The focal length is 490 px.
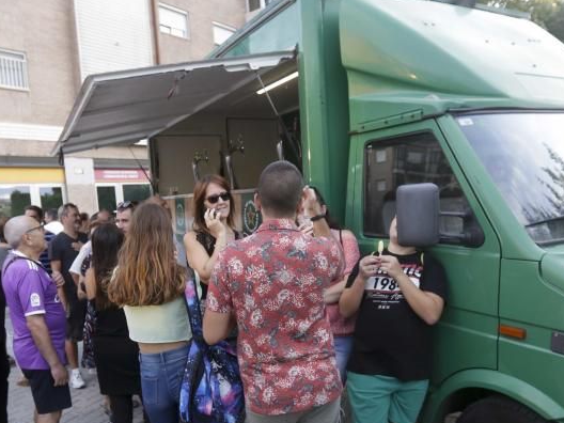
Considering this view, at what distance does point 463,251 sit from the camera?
2.69 meters

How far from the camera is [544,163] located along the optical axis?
9.19 feet

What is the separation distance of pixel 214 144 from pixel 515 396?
5.70 meters

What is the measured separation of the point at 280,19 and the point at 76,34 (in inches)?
565

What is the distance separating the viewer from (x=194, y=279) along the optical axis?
2811 mm

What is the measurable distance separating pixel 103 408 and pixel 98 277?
2.10 m

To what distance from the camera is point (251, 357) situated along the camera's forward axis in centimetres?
210

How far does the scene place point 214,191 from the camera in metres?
3.35

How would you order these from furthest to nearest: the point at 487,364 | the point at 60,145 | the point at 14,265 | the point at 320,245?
the point at 60,145 → the point at 14,265 → the point at 487,364 → the point at 320,245

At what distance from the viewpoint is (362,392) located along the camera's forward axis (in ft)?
8.75

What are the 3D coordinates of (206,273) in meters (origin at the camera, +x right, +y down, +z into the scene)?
(-0.47, 0.39, 2.96)

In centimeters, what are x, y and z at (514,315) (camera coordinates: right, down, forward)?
(114, 52, 245)

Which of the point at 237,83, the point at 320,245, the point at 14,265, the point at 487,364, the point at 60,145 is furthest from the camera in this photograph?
the point at 60,145

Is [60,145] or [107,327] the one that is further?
[60,145]

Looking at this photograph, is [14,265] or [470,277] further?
[14,265]

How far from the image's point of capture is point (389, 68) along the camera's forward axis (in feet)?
10.8

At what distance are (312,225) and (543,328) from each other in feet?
4.61

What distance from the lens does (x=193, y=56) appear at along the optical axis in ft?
65.5

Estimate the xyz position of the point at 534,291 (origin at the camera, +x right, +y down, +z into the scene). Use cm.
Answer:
(118, 38, 236)

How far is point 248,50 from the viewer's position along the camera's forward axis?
5.01m

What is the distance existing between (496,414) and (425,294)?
73 centimetres

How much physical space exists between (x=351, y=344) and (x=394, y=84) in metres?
1.70

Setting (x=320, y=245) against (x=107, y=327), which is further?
(x=107, y=327)
